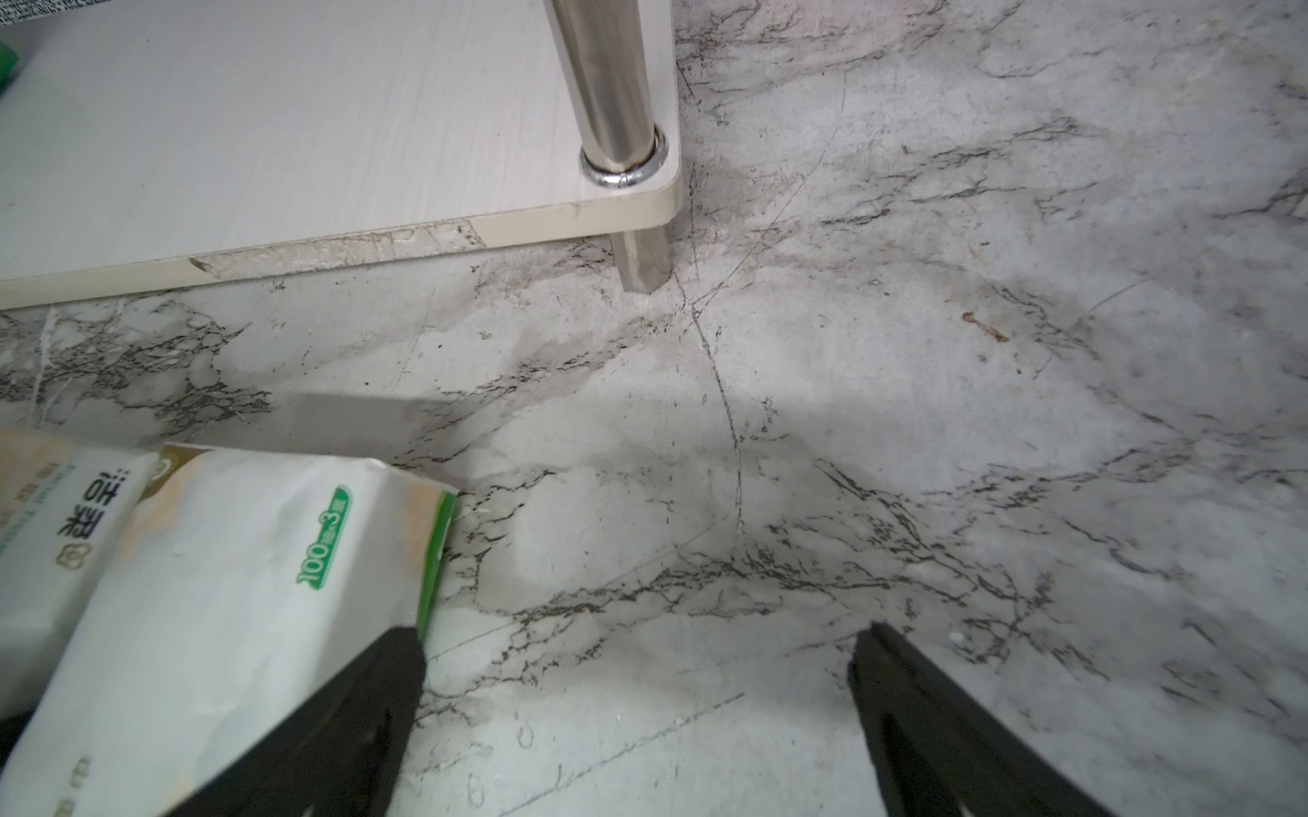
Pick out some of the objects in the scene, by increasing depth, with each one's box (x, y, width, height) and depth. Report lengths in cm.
- white tissue pack: [0, 446, 456, 370], 13.4 cm
- green object: [416, 493, 41, 148], 18.1 cm

